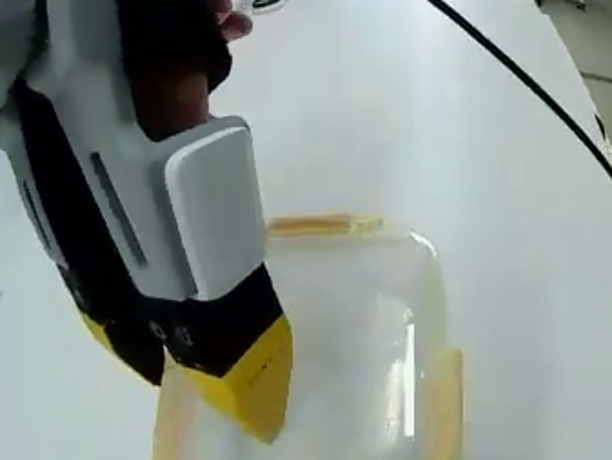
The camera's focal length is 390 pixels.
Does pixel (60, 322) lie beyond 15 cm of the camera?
Yes.
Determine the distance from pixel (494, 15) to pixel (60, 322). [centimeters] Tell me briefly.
Estimated: 56.3 cm.
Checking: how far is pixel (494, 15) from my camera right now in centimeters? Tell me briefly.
Looks like 38.1 cm.
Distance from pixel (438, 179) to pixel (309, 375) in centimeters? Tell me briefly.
Roughly 15.6 cm in a straight line.
